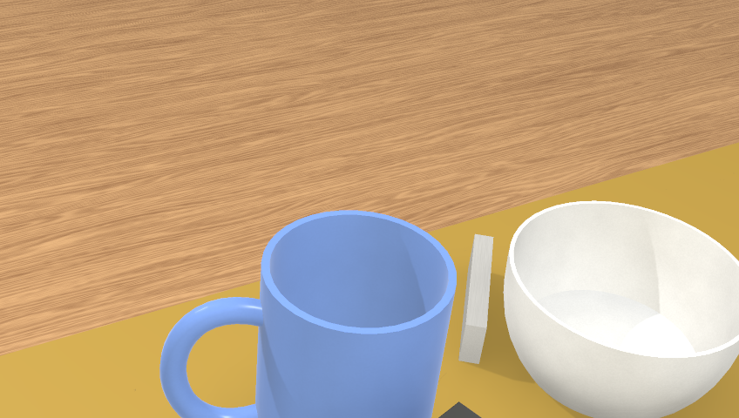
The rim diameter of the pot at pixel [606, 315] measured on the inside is 0.11 m.
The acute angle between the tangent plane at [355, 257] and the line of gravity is 0 degrees.
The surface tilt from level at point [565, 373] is 79 degrees.
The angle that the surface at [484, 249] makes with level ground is 0 degrees.
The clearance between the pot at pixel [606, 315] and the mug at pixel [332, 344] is 0.05 m.
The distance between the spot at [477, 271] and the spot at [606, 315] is 0.07 m.
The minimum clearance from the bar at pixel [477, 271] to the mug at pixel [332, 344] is 0.04 m.
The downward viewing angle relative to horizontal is 35 degrees.
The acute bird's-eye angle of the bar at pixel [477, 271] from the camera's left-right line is 82 degrees.
